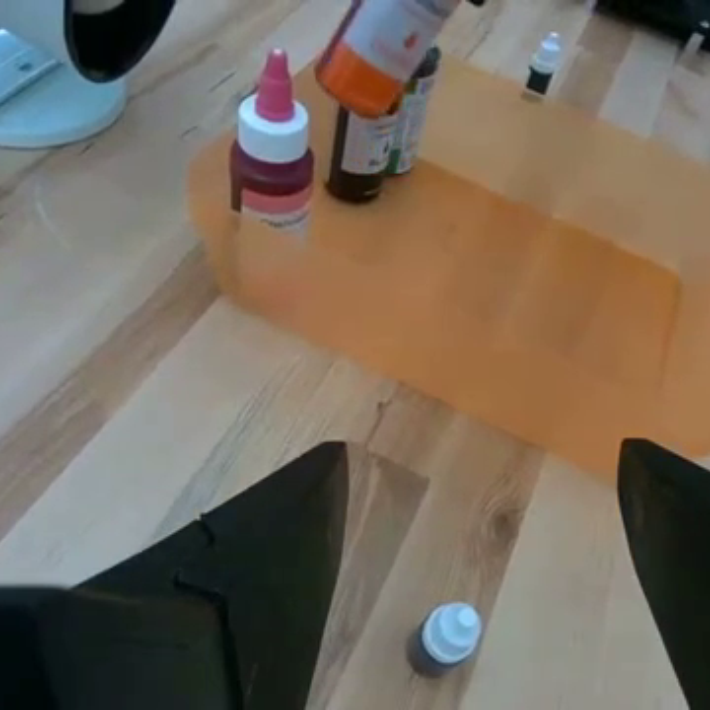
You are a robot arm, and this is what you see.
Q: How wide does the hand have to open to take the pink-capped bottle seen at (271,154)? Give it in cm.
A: ~2.7 centimetres
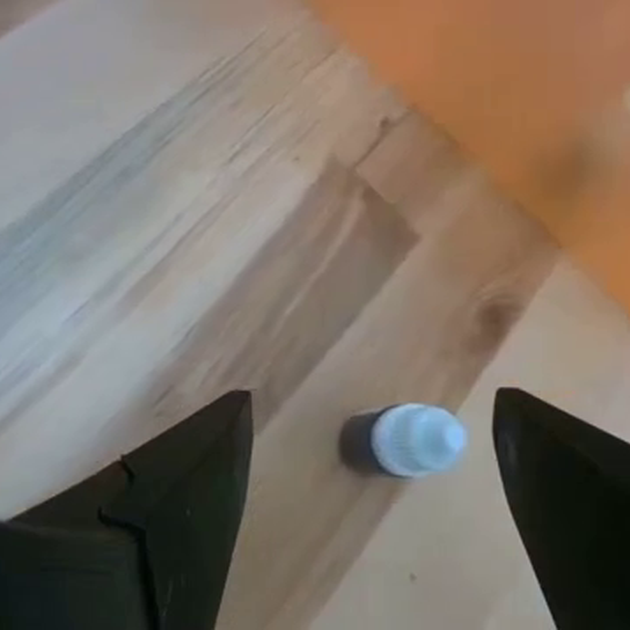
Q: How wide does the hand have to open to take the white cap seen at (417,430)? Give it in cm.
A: ~1.7 centimetres
